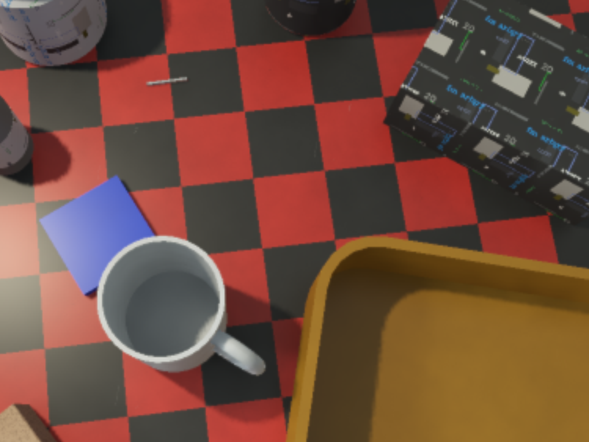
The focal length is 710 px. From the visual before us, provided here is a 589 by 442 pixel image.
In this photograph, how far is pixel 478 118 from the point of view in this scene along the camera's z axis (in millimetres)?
497

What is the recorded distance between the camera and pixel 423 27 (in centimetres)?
58.4

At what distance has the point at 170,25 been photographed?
567 millimetres

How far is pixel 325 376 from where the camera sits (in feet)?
1.642

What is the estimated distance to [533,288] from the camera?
51.1cm

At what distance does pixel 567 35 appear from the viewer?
0.520m

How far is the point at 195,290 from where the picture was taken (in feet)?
1.668

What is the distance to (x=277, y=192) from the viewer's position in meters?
0.537
